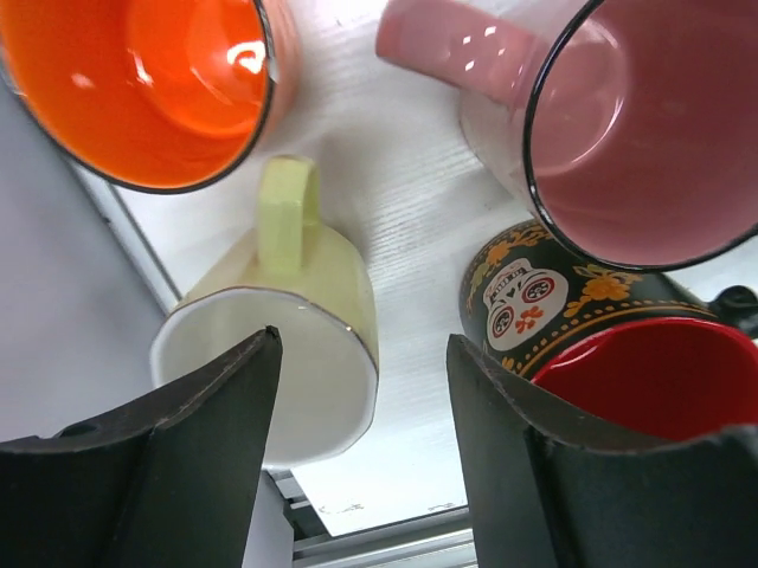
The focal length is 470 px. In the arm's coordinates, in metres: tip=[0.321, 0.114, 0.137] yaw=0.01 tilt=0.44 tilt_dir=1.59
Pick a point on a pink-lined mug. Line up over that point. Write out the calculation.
Pink-lined mug: at (609, 109)
Spot straight below the gripper: (363, 317)
Gap right in the picture ~ 0.116 m
Gap up in the picture ~ 0.062 m
Picture right, in the arm's axes = (cos(yaw), sin(yaw)) = (cos(0.01), sin(0.01)) = (1.000, 0.010)
Picture up, in the arm's axes = (-sin(yaw), cos(yaw)) = (-0.010, 1.000)
Move = gap right * picture right + gap up * picture up = 0.116 * (1.000, 0.010) + 0.062 * (-0.010, 1.000) = (0.115, 0.063) m
Goal = tip + move = (0.321, 0.114) + (0.115, 0.063) = (0.436, 0.177) m
Length of the move = sqrt(0.115**2 + 0.063**2) = 0.131 m
Lined up already (within 0.02 m)? 0.131 >= 0.02, so no
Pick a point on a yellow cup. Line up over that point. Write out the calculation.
Yellow cup: at (293, 275)
Spot straight below the gripper: (363, 317)
Gap right in the picture ~ -0.025 m
Gap up in the picture ~ 0.013 m
Picture right, in the arm's axes = (cos(yaw), sin(yaw)) = (cos(0.01), sin(0.01)) = (1.000, 0.010)
Picture up, in the arm's axes = (-sin(yaw), cos(yaw)) = (-0.010, 1.000)
Move = gap right * picture right + gap up * picture up = -0.025 * (1.000, 0.010) + 0.013 * (-0.010, 1.000) = (-0.025, 0.013) m
Goal = tip + move = (0.321, 0.114) + (-0.025, 0.013) = (0.296, 0.127) m
Length of the move = sqrt((-0.025)**2 + 0.013**2) = 0.028 m
Lined up already (within 0.02 m)? 0.028 >= 0.02, so no
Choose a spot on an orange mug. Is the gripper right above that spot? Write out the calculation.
Orange mug: at (159, 94)
Spot straight below the gripper: (363, 317)
Gap right in the picture ~ -0.100 m
Gap up in the picture ~ 0.070 m
Picture right, in the arm's axes = (cos(yaw), sin(yaw)) = (cos(0.01), sin(0.01)) = (1.000, 0.010)
Picture up, in the arm's axes = (-sin(yaw), cos(yaw)) = (-0.010, 1.000)
Move = gap right * picture right + gap up * picture up = -0.100 * (1.000, 0.010) + 0.070 * (-0.010, 1.000) = (-0.101, 0.069) m
Goal = tip + move = (0.321, 0.114) + (-0.101, 0.069) = (0.220, 0.183) m
Length of the move = sqrt((-0.101)**2 + 0.069**2) = 0.122 m
Lined up (within 0.02 m)? 0.122 >= 0.02, so no
